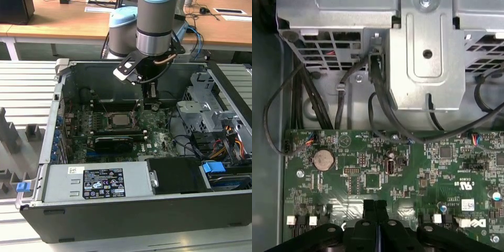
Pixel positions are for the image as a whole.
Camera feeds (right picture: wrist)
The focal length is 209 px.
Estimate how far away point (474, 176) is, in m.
0.21
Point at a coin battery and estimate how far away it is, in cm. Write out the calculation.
Position in the image: (323, 159)
Edge pixels: (315, 167), (331, 151)
Size in the image = √((331 - 315)² + (167 - 151)²) = 23 px
Actual size ≈ 2.1 cm
Distance from the camera = focal length × actual size / size in the image = 209 × 2.1 / 23 = 19.1 cm
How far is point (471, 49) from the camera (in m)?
0.17
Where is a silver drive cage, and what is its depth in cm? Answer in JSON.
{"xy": [427, 52], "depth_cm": 13.4}
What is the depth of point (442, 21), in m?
0.13
